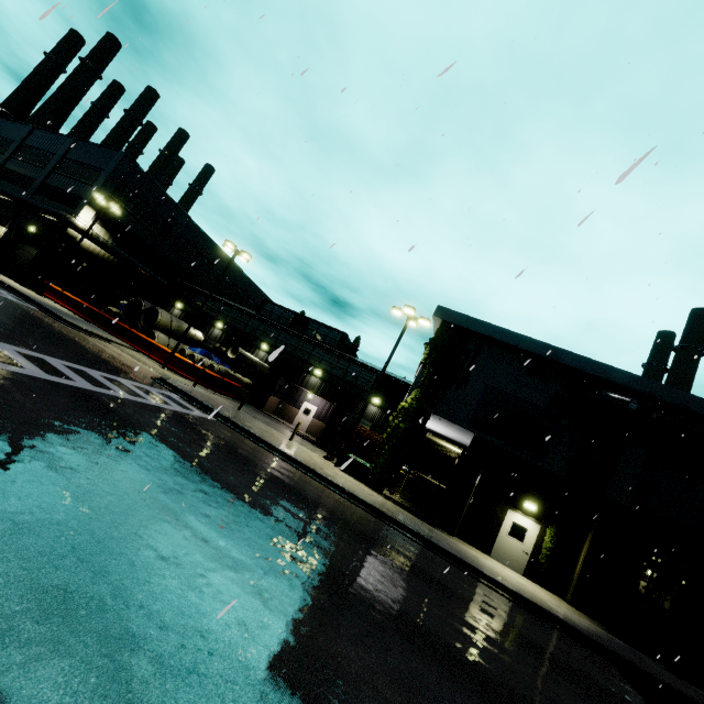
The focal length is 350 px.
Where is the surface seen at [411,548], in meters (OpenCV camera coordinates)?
(2.02, 6.61, 11.85)

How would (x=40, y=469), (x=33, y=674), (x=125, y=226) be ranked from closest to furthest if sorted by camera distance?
(x=33, y=674)
(x=40, y=469)
(x=125, y=226)

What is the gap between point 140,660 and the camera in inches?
122

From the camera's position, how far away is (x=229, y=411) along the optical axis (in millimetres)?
19109

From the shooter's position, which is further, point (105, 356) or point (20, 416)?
point (105, 356)

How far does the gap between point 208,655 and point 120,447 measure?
537 centimetres

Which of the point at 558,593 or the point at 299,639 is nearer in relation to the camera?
the point at 299,639

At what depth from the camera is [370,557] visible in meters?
8.82

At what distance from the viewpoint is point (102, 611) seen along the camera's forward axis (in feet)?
11.1

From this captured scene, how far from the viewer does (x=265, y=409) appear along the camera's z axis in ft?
106

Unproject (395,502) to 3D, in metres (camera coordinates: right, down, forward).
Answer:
(2.25, 7.78, 18.23)

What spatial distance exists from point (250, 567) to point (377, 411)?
24.1 meters

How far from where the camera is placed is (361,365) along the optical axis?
3086 cm

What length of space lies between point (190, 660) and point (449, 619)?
619 cm

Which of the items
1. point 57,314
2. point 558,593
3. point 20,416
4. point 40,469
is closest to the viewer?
point 40,469

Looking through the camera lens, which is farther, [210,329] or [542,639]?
[210,329]

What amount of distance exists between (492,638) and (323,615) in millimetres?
4922

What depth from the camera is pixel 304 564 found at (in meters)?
6.53

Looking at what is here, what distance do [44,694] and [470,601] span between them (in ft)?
32.3

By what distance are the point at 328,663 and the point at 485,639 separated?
199 inches

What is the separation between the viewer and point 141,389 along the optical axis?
14.3 metres

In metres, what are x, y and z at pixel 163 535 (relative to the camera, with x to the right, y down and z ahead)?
(-2.75, 2.67, 5.13)

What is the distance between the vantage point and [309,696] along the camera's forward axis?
365 centimetres
